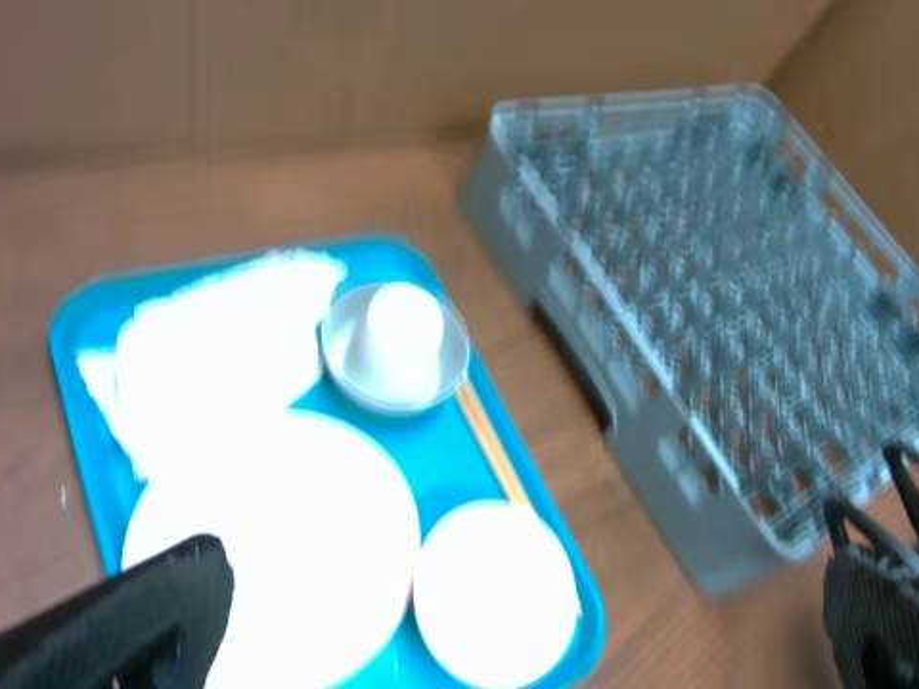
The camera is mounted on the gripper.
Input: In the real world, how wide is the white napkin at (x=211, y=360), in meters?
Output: ~0.112 meters.
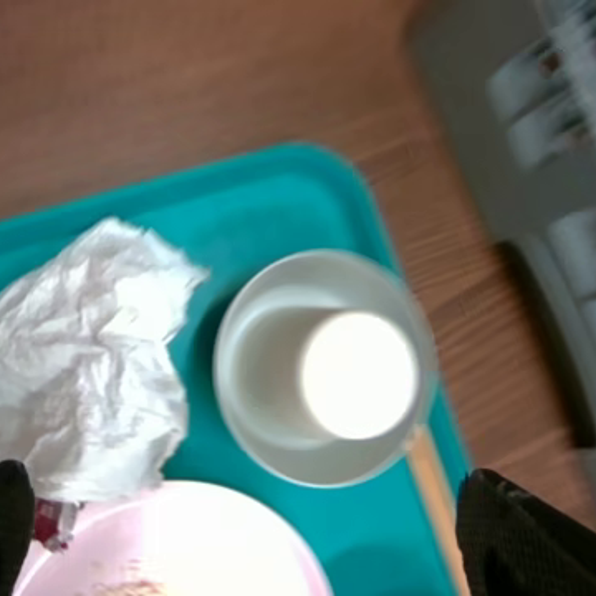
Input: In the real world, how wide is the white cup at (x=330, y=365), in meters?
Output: ~0.058 meters.
